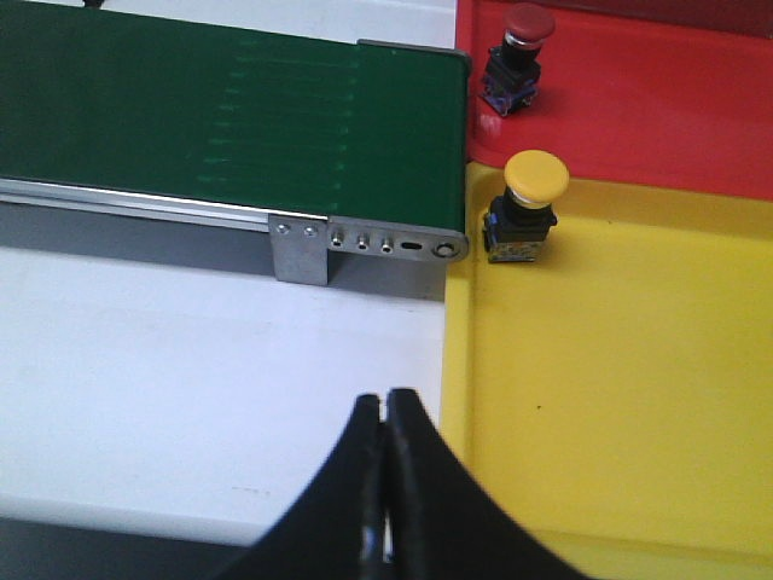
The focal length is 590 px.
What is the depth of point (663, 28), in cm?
55.1
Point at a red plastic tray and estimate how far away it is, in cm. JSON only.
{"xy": [650, 103], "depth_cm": 49.8}
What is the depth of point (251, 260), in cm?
39.4
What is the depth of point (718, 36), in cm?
54.9
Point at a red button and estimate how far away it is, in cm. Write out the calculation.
Pixel: (529, 23)
Edge pixels: (505, 22), (554, 22)
Size in pixels = 554 − 505 = 49 px
Real size ≈ 3.6 cm
Depth = focal length × real size / size in pixels = 590 × 3.6 / 49 = 43.3 cm
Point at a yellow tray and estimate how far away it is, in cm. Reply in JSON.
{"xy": [608, 371], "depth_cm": 36.5}
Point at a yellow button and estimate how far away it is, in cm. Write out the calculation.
Pixel: (535, 174)
Edge pixels: (505, 177), (568, 177)
Size in pixels = 568 − 505 = 63 px
Real size ≈ 3.6 cm
Depth = focal length × real size / size in pixels = 590 × 3.6 / 63 = 33.7 cm
